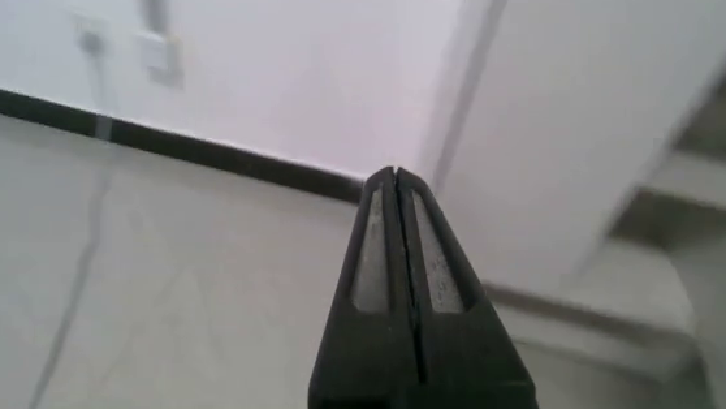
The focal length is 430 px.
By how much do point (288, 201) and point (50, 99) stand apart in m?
0.54

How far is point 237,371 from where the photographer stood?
23.99 inches

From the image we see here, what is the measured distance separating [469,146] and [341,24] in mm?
324

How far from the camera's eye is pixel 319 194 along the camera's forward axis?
2.805ft

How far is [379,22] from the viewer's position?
0.66 metres

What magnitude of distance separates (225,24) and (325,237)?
0.41 meters

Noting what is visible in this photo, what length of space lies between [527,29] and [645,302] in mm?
485

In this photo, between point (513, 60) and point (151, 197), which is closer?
point (513, 60)

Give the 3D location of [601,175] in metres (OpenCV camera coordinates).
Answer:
(0.277, -0.034, 0.490)

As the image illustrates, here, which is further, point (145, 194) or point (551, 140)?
point (145, 194)

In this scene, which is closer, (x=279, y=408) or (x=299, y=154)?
(x=279, y=408)

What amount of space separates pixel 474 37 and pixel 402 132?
0.35 metres

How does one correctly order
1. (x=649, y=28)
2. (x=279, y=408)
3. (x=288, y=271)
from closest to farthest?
(x=649, y=28), (x=279, y=408), (x=288, y=271)

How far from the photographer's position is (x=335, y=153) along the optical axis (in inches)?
31.92

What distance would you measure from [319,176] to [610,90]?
0.53 metres

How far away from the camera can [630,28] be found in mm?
389

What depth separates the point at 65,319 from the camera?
629 mm

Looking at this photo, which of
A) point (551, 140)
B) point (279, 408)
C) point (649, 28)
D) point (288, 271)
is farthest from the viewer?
point (288, 271)

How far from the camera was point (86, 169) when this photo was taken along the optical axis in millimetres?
828

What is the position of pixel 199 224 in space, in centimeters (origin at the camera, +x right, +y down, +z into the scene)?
(-30.1, 3.7, 77.3)

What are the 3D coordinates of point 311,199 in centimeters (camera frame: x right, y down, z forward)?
(-10.3, -0.9, 84.2)

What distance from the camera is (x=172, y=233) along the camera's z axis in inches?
29.65

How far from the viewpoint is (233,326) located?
653 millimetres
